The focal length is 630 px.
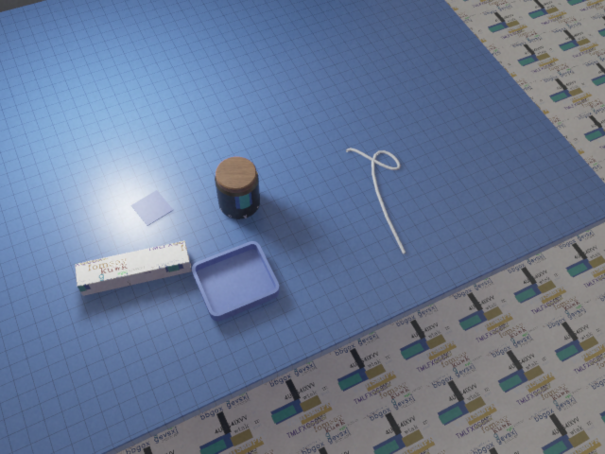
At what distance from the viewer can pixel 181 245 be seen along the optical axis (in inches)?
45.17

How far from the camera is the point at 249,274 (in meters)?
1.159

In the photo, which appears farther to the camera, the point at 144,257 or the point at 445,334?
the point at 445,334

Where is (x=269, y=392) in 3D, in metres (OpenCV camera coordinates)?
(-0.086, 0.437, 1.657)

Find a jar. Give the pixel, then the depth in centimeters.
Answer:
(237, 187), 113.6 centimeters

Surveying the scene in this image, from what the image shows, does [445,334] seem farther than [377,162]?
Yes

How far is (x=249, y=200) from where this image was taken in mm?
1173

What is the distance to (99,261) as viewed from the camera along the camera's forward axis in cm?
112.7

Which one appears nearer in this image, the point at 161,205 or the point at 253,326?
the point at 253,326

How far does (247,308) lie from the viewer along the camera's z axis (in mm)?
1122

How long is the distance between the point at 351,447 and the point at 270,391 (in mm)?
253

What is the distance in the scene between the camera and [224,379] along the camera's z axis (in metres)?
1.060

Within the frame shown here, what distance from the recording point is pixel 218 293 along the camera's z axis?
113.8 cm

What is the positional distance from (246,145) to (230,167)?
0.565 feet

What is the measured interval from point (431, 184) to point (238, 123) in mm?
429

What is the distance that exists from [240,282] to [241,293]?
0.075 ft

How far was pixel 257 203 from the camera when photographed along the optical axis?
1.214 meters

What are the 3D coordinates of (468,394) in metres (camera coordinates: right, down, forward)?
(0.443, 0.449, 1.665)

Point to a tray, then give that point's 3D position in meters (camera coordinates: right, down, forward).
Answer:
(235,280), at (-0.122, 0.098, 1.153)

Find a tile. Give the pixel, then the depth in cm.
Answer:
[151,207], 123.0 cm
